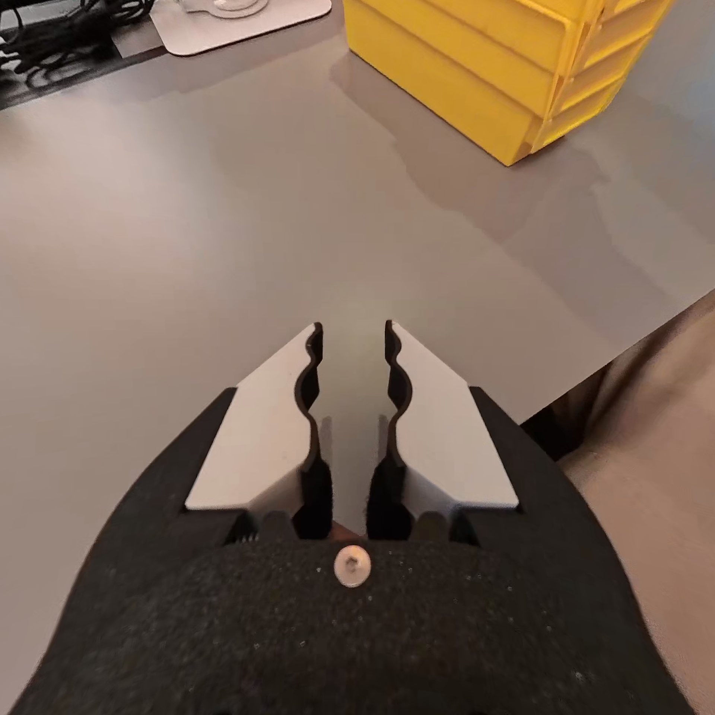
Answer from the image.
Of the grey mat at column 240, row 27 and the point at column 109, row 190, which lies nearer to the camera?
The point at column 109, row 190

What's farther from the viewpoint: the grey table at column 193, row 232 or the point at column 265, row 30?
The point at column 265, row 30

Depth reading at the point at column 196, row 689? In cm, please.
3.8 cm

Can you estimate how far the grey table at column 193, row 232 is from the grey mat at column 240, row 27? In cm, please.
33.7 cm

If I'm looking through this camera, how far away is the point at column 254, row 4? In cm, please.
40.0 cm

